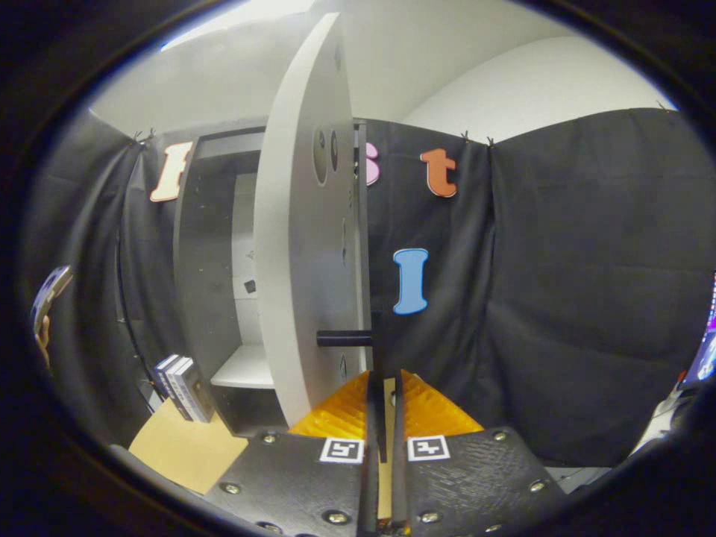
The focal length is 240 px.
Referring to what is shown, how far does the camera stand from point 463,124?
153.4 centimetres

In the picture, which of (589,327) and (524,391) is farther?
(524,391)

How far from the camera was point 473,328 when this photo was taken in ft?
3.861

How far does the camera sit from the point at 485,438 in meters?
0.057

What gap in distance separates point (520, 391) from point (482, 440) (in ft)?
4.382

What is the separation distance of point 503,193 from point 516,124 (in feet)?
2.027

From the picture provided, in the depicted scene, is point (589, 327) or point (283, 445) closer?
point (283, 445)

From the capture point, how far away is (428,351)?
113.2 centimetres

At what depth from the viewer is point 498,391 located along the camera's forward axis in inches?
41.46

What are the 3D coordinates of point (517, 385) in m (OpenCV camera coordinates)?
(0.816, 0.703, 0.938)

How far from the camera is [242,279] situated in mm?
665

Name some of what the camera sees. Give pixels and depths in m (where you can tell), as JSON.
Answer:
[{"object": "grey cabinet", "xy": [206, 298], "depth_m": 0.496}, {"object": "tan board", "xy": [186, 448]}, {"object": "white shelf", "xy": [244, 370], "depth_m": 0.483}, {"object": "phone", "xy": [48, 301]}, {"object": "black handle", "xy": [344, 337]}]

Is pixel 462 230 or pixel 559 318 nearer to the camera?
pixel 559 318

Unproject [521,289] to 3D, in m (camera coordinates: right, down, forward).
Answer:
(0.787, 0.112, 0.988)

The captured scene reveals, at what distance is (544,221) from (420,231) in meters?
0.594

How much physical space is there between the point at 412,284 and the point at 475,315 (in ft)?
1.451

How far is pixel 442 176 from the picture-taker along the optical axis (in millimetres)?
1072

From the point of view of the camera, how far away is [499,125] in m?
1.161
